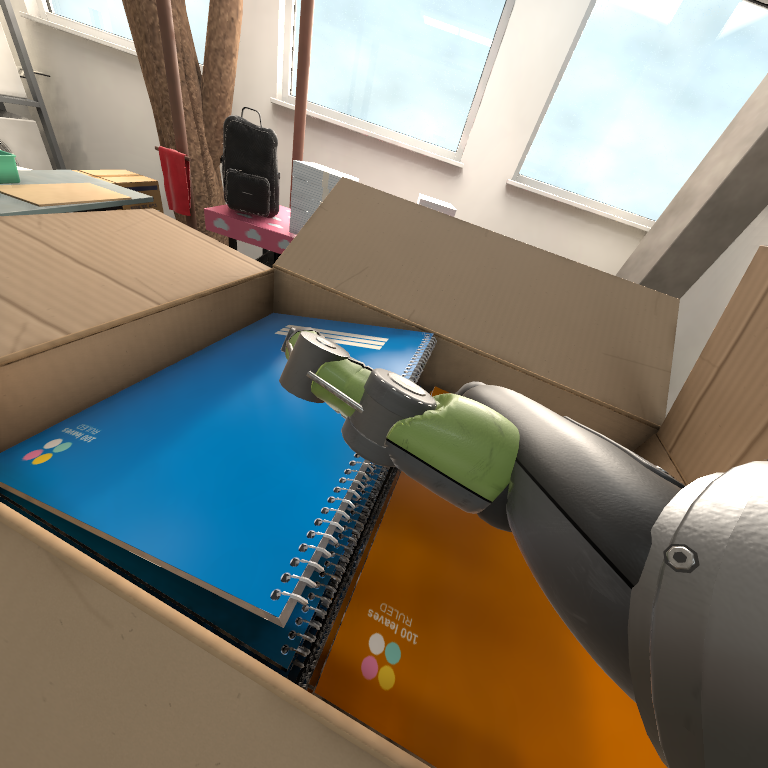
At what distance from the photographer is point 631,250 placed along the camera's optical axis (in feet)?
7.829

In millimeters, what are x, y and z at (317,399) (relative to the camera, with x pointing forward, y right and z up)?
(98, -22, -5)

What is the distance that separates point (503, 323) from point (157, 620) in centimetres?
34.6

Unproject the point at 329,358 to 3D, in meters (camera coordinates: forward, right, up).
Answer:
(0.092, -0.017, 0.008)

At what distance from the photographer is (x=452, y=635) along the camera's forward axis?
16.9 centimetres

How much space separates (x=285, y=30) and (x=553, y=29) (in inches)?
68.69

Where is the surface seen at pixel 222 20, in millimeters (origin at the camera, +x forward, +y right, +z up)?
(1665, -912, 2053)

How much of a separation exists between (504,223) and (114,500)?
2877 mm

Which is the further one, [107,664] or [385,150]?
[385,150]

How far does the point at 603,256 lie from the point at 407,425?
3.161 meters

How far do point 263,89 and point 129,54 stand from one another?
1.019 meters

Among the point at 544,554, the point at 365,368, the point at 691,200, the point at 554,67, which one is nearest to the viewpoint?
the point at 544,554

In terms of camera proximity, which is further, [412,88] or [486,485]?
[412,88]

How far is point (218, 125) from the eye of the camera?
193.7 centimetres

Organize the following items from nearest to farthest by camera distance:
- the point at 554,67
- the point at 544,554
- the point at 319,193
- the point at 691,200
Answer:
the point at 544,554 → the point at 319,193 → the point at 691,200 → the point at 554,67

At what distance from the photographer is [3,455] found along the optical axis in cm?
17.9

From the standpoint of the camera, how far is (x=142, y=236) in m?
0.308

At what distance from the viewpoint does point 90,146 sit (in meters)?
2.562

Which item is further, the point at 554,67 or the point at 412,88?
the point at 412,88

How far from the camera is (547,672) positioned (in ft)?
0.550

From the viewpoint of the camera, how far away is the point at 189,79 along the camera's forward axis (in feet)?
5.819

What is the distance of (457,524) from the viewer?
223mm

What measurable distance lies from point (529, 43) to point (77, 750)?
300.7 cm
